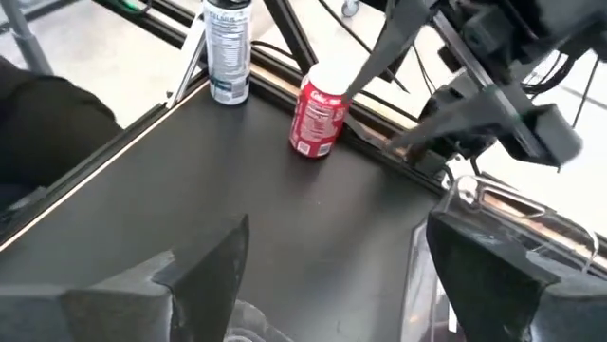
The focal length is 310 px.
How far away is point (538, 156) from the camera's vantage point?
0.619ft

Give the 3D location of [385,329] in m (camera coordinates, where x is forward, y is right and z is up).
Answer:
(0.342, 0.085, -0.176)

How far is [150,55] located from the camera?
167.3cm

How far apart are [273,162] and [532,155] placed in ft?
1.004

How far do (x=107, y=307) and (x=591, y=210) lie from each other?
65.0 cm

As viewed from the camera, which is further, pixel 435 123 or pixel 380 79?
pixel 380 79

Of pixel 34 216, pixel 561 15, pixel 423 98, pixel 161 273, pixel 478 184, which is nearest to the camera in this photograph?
pixel 161 273

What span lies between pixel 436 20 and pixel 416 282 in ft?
0.989

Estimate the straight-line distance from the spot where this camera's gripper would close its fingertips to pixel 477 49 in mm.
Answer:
147

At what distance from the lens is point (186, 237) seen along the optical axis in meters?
0.353

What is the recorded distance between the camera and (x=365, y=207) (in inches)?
16.56

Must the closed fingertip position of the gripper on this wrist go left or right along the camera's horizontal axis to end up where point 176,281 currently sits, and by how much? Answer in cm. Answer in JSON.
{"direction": "left", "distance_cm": 3.7}

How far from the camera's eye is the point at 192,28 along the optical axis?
43.0 cm

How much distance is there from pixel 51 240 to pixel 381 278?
37.1 cm

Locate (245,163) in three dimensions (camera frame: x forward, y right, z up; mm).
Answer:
(421, -89, 11)

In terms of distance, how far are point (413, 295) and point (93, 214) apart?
38.5 centimetres

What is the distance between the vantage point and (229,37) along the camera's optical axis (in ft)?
1.214

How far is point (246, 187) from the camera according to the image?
0.402 meters

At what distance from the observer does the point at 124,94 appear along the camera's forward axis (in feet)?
4.915

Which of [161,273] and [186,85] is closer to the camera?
[161,273]

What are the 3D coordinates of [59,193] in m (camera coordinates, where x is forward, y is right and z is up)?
(0.353, -0.291, -0.025)

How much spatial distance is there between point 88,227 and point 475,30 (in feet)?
1.327

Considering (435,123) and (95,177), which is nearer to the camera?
(435,123)

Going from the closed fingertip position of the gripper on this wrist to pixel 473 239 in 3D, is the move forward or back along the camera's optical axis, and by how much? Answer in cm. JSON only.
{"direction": "back", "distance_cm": 3.0}

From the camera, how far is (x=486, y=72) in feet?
0.620

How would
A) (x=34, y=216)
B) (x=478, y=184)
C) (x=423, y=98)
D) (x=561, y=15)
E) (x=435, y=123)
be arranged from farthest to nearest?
(x=423, y=98) > (x=478, y=184) > (x=34, y=216) > (x=435, y=123) > (x=561, y=15)

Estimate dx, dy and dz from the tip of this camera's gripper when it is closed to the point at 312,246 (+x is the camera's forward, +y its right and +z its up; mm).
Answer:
(268, -7, -73)
